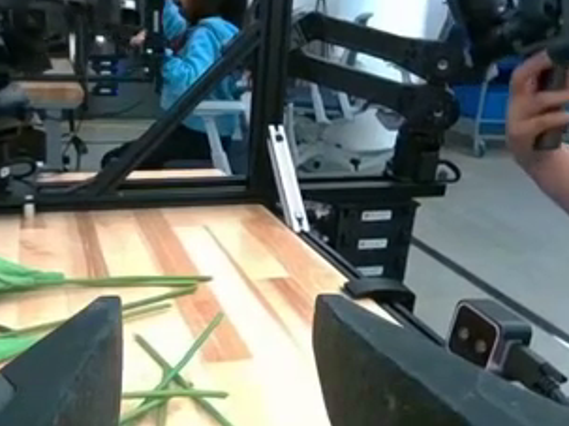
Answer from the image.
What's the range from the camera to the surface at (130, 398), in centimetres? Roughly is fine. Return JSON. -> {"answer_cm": 40}
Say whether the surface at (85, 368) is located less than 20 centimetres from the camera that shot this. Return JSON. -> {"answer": true}
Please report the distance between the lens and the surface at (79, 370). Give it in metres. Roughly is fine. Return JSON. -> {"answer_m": 0.07}
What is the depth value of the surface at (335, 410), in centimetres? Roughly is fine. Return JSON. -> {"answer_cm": 10}
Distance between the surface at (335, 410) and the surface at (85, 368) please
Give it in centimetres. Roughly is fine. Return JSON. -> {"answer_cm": 4}
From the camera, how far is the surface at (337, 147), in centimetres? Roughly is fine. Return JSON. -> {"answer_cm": 426}
